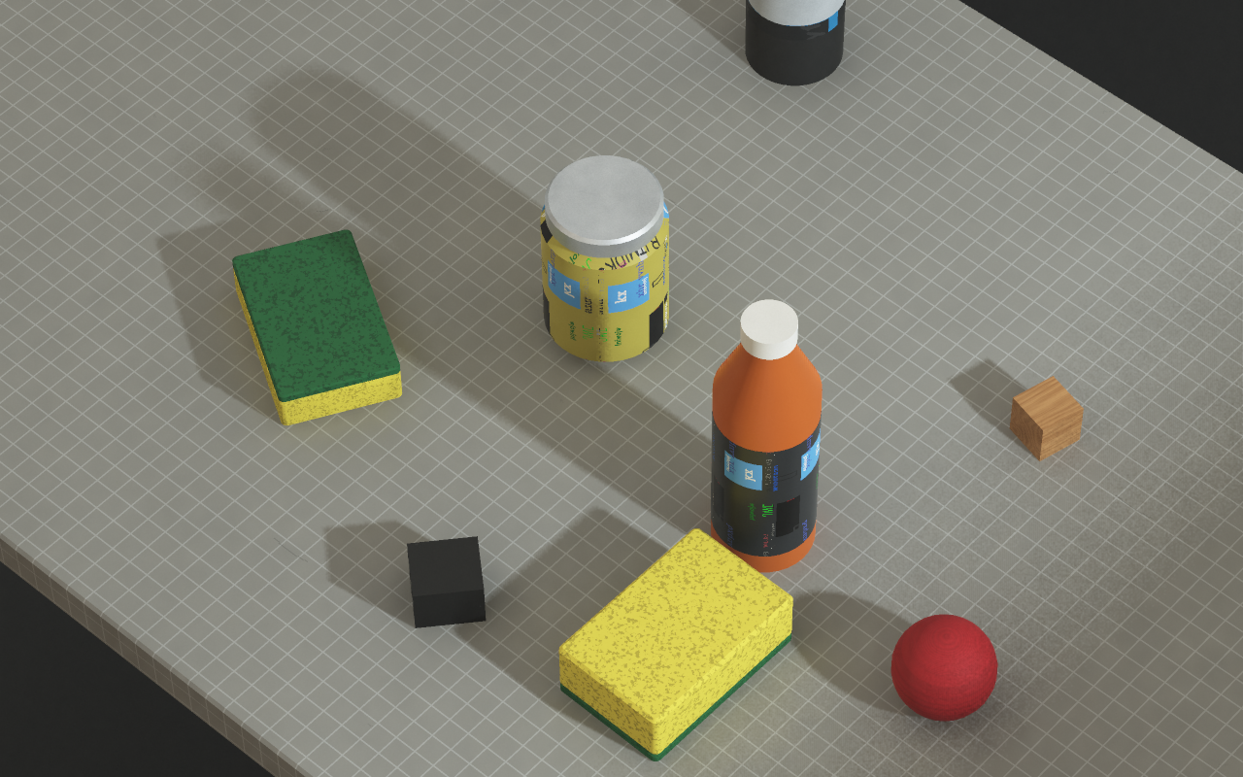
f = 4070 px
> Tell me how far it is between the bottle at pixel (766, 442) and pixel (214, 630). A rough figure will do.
0.3 m.
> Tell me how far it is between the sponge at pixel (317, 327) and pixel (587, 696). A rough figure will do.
0.3 m.
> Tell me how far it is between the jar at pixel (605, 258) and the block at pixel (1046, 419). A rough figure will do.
0.3 m.
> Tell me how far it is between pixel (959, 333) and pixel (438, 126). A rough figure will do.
0.3 m.
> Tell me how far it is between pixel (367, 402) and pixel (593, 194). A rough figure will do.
0.2 m.
